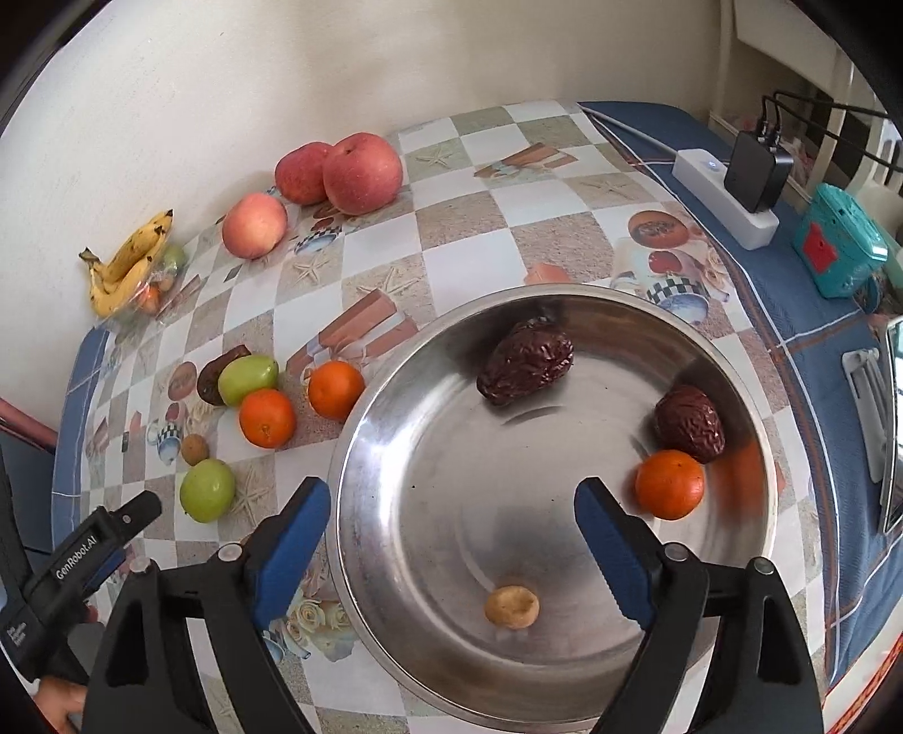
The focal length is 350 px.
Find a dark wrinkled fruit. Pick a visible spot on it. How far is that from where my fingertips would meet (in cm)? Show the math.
Where the fingertips would meet: at (452, 483), depth ≈ 12.9 cm
Dark wrinkled fruit: at (534, 355), depth ≈ 17.1 cm
Forward = object depth - fingertip depth = 17.1 - 12.9 = 4.2 cm
Right of the fingertips ≈ 4.2 cm
Down from the fingertips ≈ -5.3 cm
Distance = √(forward² + right² + down²) = √(4.2² + 4.2² + (-5.3)²) = 8.0 cm
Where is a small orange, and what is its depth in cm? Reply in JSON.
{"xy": [669, 483], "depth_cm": 13.5}
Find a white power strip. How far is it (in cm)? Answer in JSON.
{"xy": [700, 171], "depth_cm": 20.7}
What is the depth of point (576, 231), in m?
0.22
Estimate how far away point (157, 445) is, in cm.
25.5
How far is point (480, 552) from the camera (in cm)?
17.0
